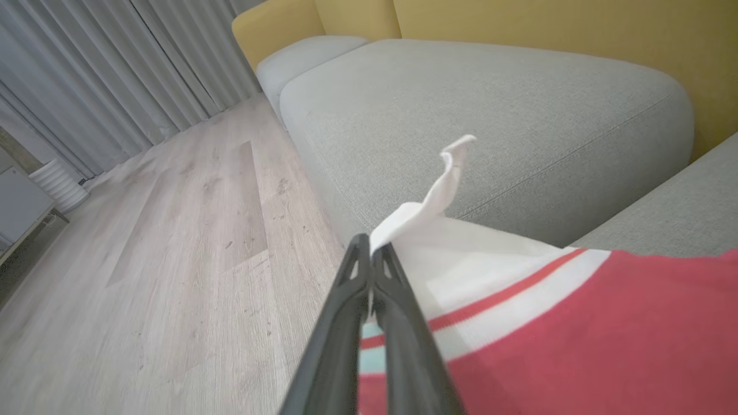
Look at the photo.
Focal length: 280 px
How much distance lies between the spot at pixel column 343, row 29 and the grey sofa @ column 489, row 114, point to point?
I'd say 166 centimetres.
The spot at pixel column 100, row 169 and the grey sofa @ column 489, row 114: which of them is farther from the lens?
The spot at pixel column 100, row 169 is more distant.
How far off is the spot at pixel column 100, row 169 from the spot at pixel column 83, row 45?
113 centimetres
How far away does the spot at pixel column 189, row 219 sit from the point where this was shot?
Roughly 132 centimetres.
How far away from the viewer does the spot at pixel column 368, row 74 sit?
78 centimetres from the camera.
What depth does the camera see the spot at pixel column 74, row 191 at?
The camera is 215 centimetres from the spot at pixel column 74, row 191.
